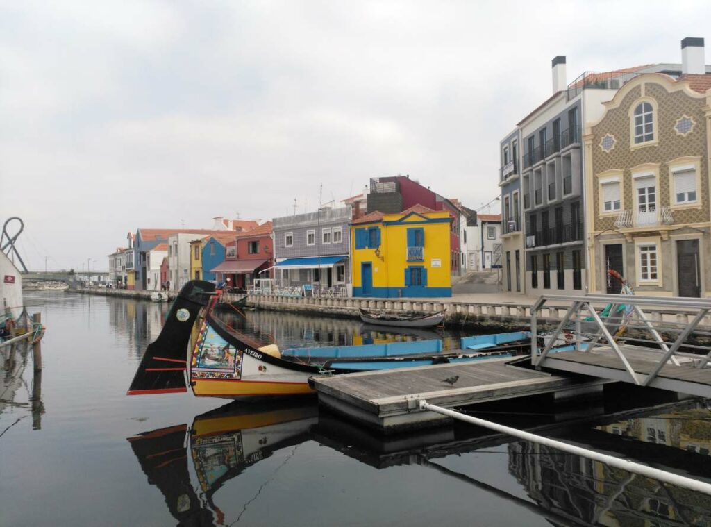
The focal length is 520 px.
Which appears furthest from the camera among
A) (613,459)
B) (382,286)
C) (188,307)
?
(382,286)

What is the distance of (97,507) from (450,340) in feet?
64.4

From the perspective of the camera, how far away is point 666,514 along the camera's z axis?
684 cm

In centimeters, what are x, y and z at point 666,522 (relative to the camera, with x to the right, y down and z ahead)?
(399, 332, 664)

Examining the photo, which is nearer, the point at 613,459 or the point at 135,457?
the point at 613,459

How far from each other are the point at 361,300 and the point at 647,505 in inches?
1184

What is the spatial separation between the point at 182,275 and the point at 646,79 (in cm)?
5751

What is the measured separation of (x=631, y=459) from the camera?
9016mm

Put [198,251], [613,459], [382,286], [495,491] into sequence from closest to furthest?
[613,459], [495,491], [382,286], [198,251]

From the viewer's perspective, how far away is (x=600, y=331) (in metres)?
10.7

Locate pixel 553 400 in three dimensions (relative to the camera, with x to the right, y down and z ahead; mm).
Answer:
(4534, 3144, 11844)

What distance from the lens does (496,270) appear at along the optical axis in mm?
62281

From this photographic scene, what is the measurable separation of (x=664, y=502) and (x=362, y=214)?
38.3 meters

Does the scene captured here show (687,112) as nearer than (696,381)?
No

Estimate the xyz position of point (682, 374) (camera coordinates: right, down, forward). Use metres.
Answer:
(5.92, 2.01, 9.38)

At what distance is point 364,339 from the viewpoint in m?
27.1

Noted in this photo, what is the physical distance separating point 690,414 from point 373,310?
24.6 meters

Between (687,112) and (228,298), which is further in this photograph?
(228,298)

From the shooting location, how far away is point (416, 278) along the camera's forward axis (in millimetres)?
38562

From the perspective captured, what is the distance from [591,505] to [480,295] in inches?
1257

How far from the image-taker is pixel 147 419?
39.2 ft

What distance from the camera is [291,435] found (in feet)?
34.7

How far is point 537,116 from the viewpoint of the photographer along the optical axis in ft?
115
